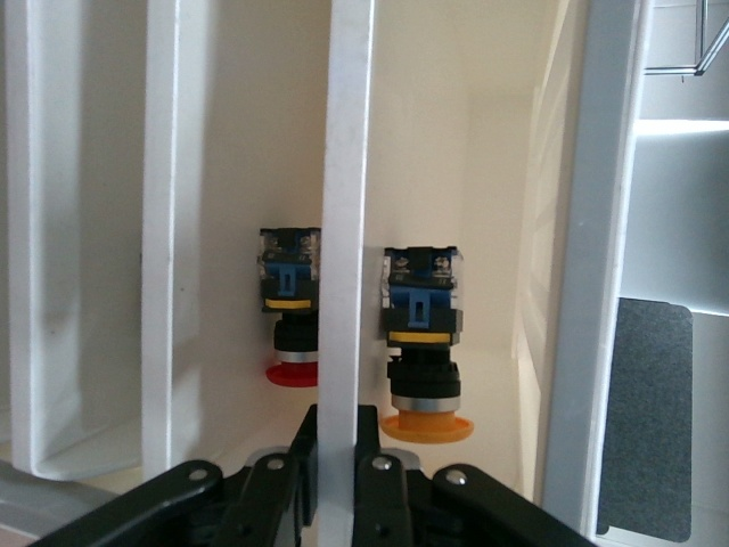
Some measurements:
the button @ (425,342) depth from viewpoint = 17.2 cm
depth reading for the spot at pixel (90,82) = 18.6 cm
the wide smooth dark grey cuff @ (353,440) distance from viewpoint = Not visible
